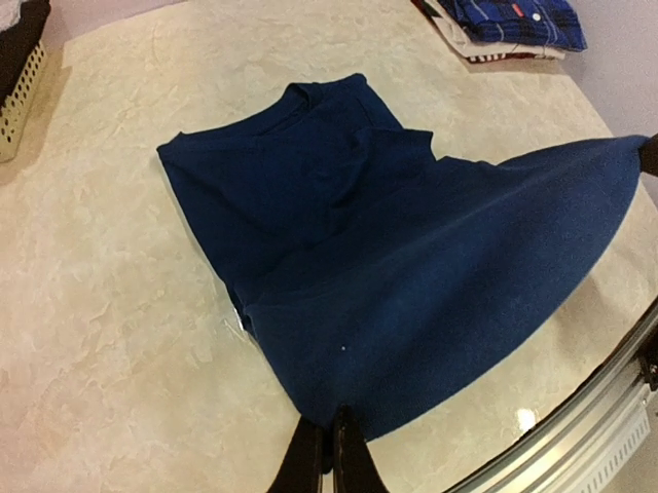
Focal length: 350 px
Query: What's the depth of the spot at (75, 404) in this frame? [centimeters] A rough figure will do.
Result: 23 cm
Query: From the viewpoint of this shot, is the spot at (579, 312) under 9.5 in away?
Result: No
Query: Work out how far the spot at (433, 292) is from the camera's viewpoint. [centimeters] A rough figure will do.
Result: 12 cm
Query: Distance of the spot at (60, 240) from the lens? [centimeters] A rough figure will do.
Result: 28 cm
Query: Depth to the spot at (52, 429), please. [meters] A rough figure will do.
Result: 0.22 m
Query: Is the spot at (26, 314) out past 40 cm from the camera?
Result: No
